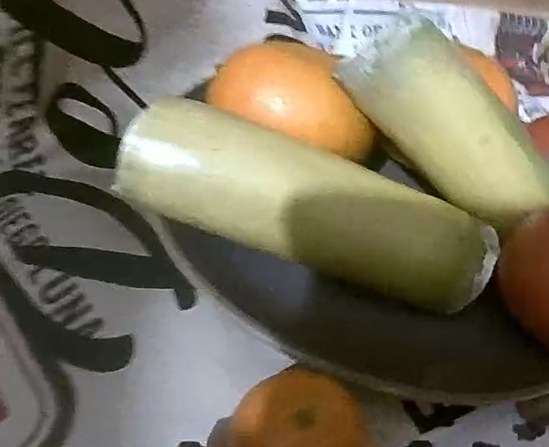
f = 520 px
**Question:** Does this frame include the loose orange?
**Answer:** Yes.

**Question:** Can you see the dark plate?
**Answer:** Yes.

